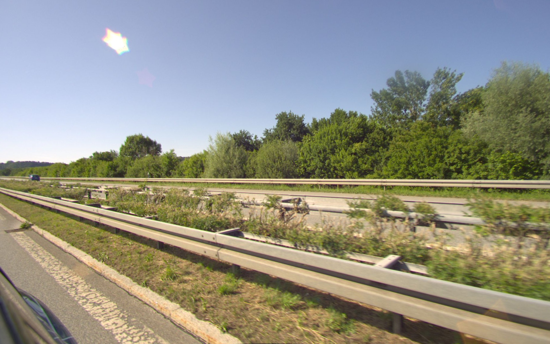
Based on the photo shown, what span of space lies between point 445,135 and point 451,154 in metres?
2.24

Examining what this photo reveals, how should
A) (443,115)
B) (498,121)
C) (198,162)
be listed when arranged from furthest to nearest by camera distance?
(198,162) > (443,115) > (498,121)

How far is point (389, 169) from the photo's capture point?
1820cm

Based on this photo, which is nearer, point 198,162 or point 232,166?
point 232,166

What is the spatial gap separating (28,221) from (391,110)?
1224 inches

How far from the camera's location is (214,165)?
90.7 feet

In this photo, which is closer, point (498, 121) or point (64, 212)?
point (64, 212)

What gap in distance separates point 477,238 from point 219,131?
26888 mm

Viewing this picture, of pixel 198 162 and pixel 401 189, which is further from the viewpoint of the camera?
pixel 198 162

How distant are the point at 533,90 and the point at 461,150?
164 inches

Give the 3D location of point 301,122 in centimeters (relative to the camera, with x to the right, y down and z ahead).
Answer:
(431, -659, 3980)

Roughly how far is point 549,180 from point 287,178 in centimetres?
1564

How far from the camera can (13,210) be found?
1216 centimetres

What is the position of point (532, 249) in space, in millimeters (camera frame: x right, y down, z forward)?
(2083, 605, 2278)

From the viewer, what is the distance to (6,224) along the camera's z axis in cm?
913

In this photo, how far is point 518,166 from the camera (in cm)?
1355

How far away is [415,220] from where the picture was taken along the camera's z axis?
10.7 ft

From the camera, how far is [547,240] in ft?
7.88

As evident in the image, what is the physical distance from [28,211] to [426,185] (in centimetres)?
1727

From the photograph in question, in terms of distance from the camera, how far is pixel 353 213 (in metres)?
3.75

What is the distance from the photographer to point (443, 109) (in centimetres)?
2755

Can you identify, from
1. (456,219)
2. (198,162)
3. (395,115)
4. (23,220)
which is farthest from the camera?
(198,162)

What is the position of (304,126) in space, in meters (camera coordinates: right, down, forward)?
(4.81, -6.21, 40.96)
